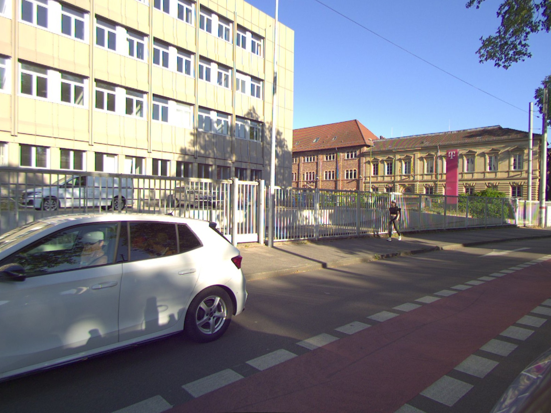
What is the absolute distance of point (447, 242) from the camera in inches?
556

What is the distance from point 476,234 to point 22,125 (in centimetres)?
2747

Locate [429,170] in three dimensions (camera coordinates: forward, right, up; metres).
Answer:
(54.44, 23.81, 5.44)

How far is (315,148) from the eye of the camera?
6817 cm

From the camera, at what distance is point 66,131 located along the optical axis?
917 inches

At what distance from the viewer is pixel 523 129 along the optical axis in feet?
157

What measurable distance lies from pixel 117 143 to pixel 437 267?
2457 cm

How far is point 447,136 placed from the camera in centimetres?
5462

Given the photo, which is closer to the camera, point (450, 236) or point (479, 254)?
point (479, 254)

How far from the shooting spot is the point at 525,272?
322 inches

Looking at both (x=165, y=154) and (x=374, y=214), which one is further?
(x=165, y=154)

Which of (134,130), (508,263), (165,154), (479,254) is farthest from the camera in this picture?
(165,154)

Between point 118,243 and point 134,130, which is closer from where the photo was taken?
point 118,243

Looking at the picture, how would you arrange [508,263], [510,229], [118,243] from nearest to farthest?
[118,243], [508,263], [510,229]

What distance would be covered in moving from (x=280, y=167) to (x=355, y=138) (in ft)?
89.5

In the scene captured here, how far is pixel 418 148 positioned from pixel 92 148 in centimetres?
4743

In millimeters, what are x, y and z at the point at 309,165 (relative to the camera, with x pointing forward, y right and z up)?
(69269, 6665, 7915)

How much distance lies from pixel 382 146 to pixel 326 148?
1109 cm

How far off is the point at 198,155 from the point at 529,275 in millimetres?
27957

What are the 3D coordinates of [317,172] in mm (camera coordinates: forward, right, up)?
(68196, 8251, 6516)

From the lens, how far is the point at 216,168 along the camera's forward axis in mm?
33565

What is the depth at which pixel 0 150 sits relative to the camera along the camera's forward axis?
20.9 meters

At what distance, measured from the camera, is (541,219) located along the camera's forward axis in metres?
27.7
